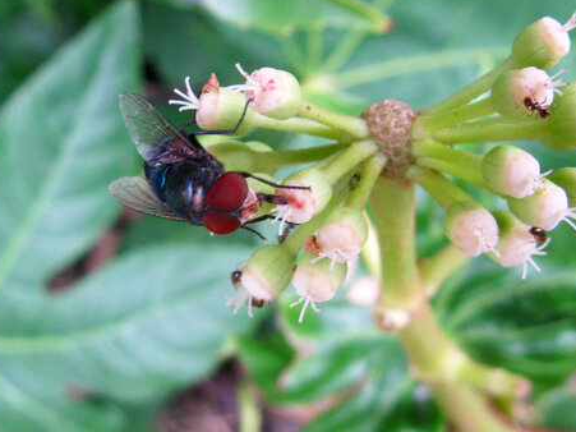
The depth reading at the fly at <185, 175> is 5.7 cm.
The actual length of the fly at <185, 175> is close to 1.1 cm.
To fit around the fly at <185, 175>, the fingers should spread 0.8 cm.
